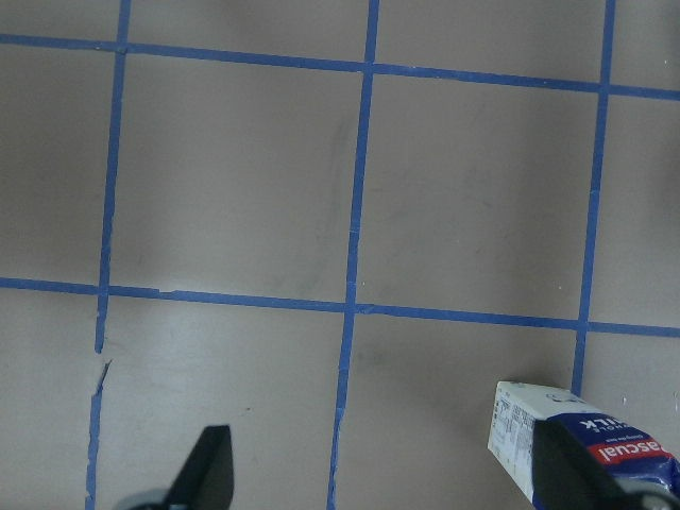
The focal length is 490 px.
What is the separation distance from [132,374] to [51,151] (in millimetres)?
234

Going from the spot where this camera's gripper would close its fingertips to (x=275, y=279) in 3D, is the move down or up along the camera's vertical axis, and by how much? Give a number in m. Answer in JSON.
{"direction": "up", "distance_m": 0.032}

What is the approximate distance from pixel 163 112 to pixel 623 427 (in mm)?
484

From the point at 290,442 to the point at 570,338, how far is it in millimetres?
304

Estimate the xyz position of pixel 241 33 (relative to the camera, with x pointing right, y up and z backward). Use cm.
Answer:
(-10.2, 21.3, -48.0)

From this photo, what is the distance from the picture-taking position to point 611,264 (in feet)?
1.634

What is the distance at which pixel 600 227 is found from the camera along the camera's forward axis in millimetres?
496

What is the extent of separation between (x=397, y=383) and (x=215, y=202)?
258 millimetres

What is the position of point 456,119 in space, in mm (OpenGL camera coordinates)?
(109, 132, -488)

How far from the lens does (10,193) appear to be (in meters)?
0.481

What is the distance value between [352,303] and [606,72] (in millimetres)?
343

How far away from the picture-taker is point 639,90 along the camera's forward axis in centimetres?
49.1

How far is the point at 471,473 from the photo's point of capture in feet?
1.654

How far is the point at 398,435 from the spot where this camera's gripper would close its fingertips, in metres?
0.366

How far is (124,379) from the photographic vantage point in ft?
1.614

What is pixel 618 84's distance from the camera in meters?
0.490

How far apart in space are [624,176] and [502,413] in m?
0.267

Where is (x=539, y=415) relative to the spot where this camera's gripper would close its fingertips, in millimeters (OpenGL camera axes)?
(149, -76, -247)

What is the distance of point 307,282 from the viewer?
492mm

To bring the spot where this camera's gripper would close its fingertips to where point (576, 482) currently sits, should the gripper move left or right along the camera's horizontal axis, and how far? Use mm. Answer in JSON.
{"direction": "right", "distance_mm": 45}

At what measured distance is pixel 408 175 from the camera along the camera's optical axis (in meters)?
0.490

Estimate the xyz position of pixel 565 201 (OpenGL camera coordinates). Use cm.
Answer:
(22.1, 5.1, -49.4)
